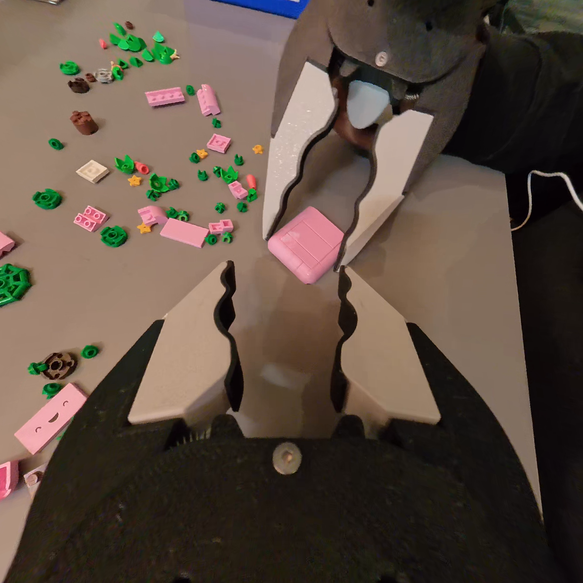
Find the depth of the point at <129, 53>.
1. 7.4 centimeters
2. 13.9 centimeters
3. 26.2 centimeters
3. 26.2 centimeters
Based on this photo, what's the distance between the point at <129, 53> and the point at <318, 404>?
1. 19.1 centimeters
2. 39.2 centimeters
2. 39.2 centimeters
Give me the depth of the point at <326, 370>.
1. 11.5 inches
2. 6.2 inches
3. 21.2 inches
2. 6.2 inches
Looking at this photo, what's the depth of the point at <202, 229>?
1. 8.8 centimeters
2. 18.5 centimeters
2. 18.5 centimeters
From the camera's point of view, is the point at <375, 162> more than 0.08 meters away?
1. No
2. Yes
2. Yes
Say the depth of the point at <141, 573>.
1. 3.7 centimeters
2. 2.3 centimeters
1. 3.7 centimeters
